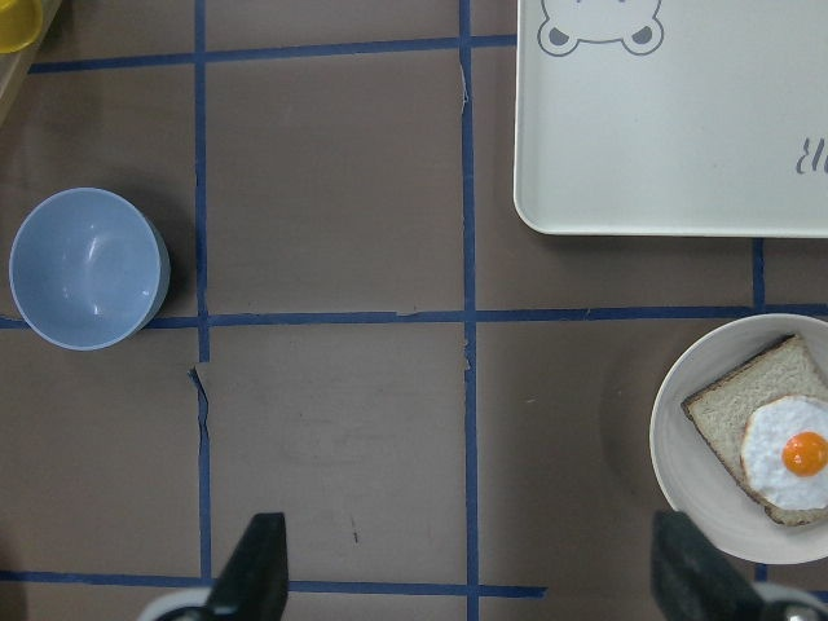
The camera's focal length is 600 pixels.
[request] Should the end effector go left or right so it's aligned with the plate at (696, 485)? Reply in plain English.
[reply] That's right.
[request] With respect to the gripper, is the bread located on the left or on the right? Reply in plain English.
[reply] right
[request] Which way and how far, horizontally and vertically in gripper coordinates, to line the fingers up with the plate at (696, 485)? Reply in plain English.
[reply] It's 8.6 in right and 4.9 in down.
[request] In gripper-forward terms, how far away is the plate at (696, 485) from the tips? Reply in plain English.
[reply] Looks like 13.0 in.
